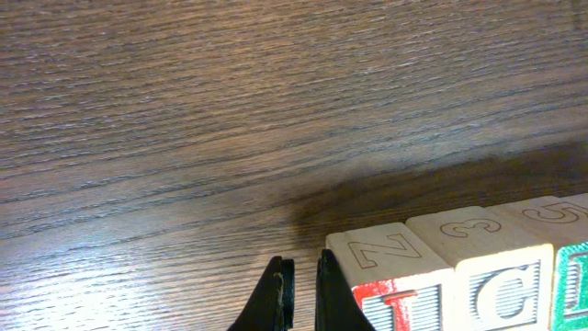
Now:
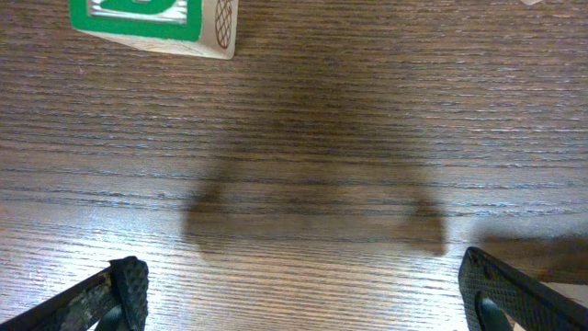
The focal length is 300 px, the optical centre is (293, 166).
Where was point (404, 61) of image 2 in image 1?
[126, 44]
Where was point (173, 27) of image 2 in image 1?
out of view
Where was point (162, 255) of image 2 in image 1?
out of view
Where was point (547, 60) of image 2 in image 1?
[266, 17]
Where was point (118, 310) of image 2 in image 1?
on the gripper
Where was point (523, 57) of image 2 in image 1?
[243, 18]
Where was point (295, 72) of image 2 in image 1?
[13, 76]
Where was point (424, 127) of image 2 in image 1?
[172, 107]
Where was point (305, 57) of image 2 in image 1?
[18, 58]
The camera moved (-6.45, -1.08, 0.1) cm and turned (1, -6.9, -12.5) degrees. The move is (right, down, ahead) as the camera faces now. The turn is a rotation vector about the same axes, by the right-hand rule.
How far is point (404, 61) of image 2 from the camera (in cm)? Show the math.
Same point in image 1: (126, 44)
Lens distortion: small
Corrected for the turn = (126, 44) rotated by (-1, 6.9, 12.5) degrees = (199, 29)
Parallax in x = 199 - 404 = -205 px
Pixels from centre = 199 - 293 = -94 px
Depth = (focal length * move right - pixels from centre * move ahead) / parallax = (300 * (-6.45) - (-94) * 0.1) / (-205) = (-1935 - (-9.4)) / (-205) = -1925.6 / (-205) = 9.4 cm
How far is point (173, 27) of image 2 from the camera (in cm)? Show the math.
Same point in image 1: out of view, so can't triangulate
Depth by eye ~ 6.6 cm
